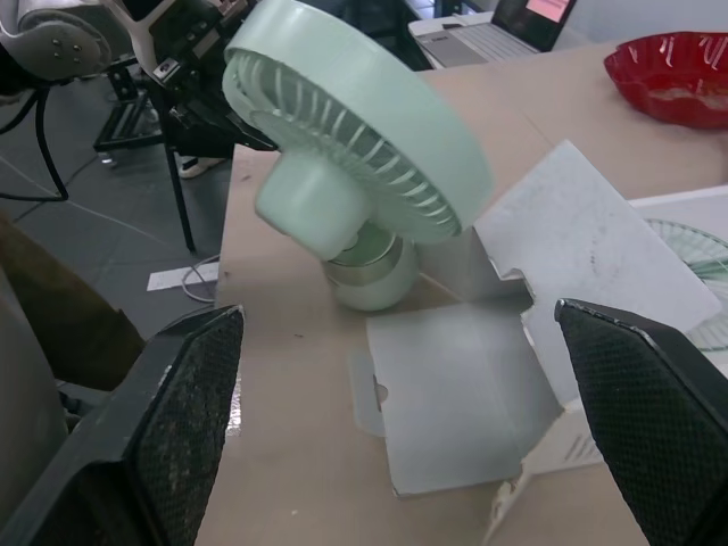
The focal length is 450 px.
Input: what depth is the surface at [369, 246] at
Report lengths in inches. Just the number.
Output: 12.4
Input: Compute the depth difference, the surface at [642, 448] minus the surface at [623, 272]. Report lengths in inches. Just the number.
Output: -5.6
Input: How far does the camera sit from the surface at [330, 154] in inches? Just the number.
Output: 8.2
